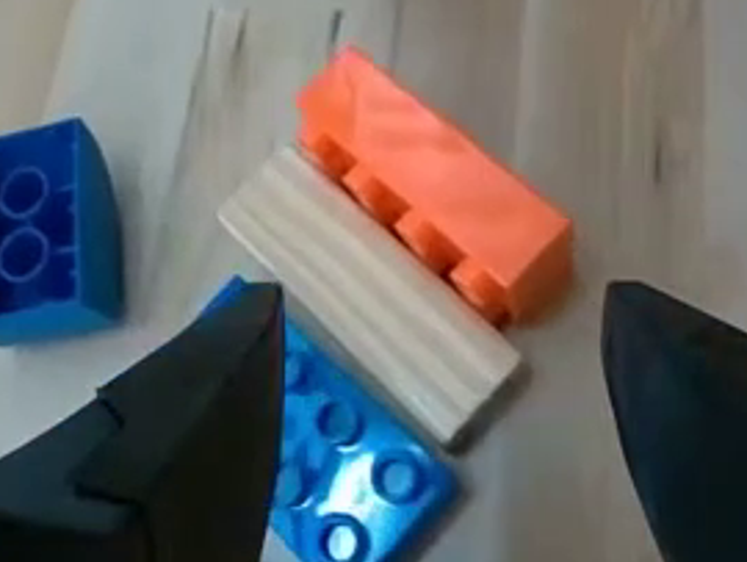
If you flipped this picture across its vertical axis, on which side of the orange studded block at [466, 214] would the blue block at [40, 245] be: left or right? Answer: Right
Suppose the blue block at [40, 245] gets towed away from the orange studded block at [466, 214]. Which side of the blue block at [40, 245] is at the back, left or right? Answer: Right
